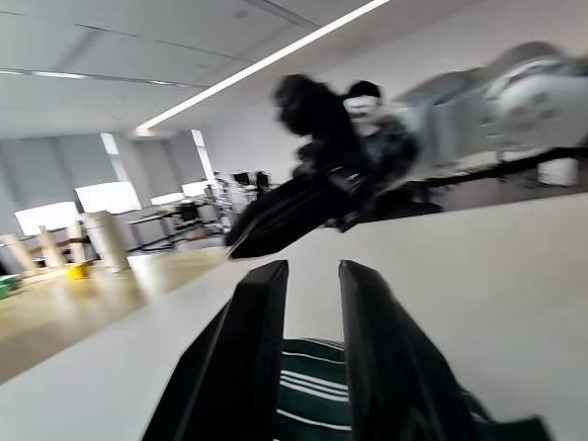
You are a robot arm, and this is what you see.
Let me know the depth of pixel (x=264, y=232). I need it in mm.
About 204 millimeters.
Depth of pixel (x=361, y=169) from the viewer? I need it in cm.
The camera is 22.9 centimeters from pixel (x=361, y=169).
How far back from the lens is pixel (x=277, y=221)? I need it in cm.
Its depth is about 20.9 centimeters.
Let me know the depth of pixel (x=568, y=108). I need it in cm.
Approximately 19.8 centimeters.
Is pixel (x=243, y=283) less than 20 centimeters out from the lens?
Yes.
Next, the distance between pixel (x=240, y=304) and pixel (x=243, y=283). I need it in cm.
Estimated: 0.7 centimeters.
